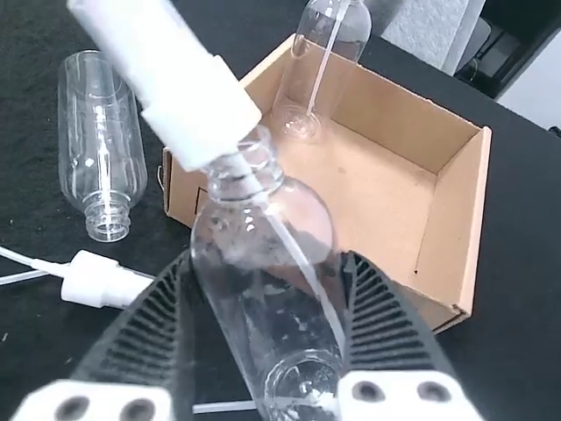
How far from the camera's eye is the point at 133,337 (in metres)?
0.09

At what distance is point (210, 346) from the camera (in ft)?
0.62

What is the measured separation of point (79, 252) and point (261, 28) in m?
0.27

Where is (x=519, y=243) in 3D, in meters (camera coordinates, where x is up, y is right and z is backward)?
(-0.026, 0.170, -0.280)

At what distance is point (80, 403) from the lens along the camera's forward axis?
0.241 feet

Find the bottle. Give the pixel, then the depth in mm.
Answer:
(255, 206), 99 mm

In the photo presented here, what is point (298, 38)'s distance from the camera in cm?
24.4

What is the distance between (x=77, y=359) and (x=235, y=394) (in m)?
0.07

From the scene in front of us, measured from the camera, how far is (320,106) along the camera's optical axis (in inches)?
10.65

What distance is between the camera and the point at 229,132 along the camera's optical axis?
8.6cm

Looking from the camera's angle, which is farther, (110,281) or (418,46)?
(418,46)

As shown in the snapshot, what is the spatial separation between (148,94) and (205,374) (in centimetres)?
14.0

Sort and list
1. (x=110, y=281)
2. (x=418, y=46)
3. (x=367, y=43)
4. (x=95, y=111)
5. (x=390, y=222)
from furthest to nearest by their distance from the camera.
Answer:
(x=418, y=46)
(x=367, y=43)
(x=390, y=222)
(x=95, y=111)
(x=110, y=281)

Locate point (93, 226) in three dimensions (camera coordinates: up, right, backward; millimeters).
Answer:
(-10, -85, -186)

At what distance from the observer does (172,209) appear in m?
0.22

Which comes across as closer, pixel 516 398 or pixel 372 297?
pixel 372 297

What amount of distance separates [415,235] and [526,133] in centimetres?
19.8

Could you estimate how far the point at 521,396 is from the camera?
212 mm
